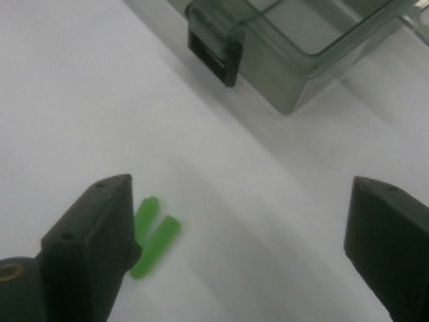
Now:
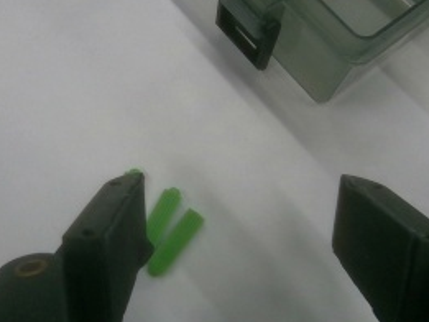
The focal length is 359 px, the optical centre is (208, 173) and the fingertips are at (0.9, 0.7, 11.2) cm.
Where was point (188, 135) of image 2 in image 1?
[165, 148]
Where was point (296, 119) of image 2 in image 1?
[265, 130]
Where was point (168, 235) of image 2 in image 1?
[148, 240]
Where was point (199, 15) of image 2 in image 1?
[173, 40]
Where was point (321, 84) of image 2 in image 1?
[284, 98]
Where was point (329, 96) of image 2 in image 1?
[291, 108]
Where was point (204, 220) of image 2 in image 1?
[182, 226]
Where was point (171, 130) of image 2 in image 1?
[149, 143]
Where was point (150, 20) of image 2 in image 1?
[128, 45]
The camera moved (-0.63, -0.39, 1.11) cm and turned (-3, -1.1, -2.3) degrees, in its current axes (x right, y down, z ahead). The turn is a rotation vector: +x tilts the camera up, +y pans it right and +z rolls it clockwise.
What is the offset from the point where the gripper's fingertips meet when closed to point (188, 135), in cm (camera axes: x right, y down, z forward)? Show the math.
In image 1: (165, 148)
Lens distortion: small
With the camera's turn undone = (165, 148) rotated by (3, 1.1, 2.3) degrees = (173, 128)
Disparity in x = 173 − 188 = -15 px
Pixels from centre = 173 − 208 = -35 px
Depth = (focal length × move right − pixels from centre × move ahead) / disparity = (359 × (-0.63) − (-35) × 1.11) / (-15) = (-226.17 − (-38.85)) / (-15) = -187.32 / (-15) = 12.5 cm
Right of the camera = (x − centre x) × depth / focal length = (188 − 208) × 12.5 / 359 = -0.7 cm
Down from the camera = (y − centre y) × depth / focal length = (135 − 173) × 12.5 / 359 = -1.3 cm
Offset = (right, down, depth) − fingertips = (-0.7, -1.3, 12.5) − (0.9, 0.7, 11.2) = (-1.6, -2.0, 1.3) cm
Is that point where the fingertips would close? no
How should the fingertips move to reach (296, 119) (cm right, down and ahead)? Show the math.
In image 1: (265, 130)
Lens distortion: small
With the camera's turn undone = (265, 130) rotated by (3, 1.1, 2.3) degrees = (275, 113)
Disparity in x = 275 − 296 = -21 px
Pixels from centre = 275 − 208 = 67 px
Depth = (focal length × move right − pixels from centre × move ahead) / disparity = (359 × (-0.63) − 67 × 1.11) / (-21) = (-226.17 − 74.37) / (-21) = -300.54 / (-21) = 14.3 cm
Right of the camera = (x − centre x) × depth / focal length = (296 − 208) × 14.3 / 359 = 3.5 cm
Down from the camera = (y − centre y) × depth / focal length = (119 − 173) × 14.3 / 359 = -2.2 cm
Offset = (right, down, depth) − fingertips = (3.5, -2.2, 14.3) − (0.9, 0.7, 11.2) = (2.6, -2.9, 3.1) cm
Is that point where the fingertips would close? no
